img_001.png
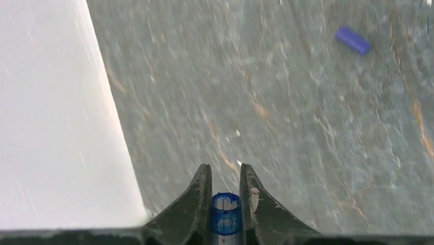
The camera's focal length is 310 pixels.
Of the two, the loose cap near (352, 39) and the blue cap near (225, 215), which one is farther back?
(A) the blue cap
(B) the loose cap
(B)
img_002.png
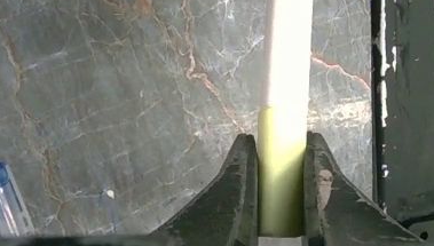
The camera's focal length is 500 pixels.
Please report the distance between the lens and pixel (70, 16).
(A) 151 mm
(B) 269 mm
(B)
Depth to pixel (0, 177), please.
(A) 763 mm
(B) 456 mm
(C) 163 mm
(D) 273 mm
(D)
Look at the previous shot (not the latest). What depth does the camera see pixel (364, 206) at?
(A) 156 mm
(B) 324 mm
(B)
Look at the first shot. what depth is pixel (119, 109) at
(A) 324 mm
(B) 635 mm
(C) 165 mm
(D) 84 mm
(B)
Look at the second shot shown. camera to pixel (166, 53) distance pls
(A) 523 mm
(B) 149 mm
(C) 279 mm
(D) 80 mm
(C)
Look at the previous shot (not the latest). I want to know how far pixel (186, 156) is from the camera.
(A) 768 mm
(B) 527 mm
(B)
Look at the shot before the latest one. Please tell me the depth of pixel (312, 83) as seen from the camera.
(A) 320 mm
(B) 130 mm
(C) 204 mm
(A)
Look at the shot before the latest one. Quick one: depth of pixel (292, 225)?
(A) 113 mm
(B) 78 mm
(B)
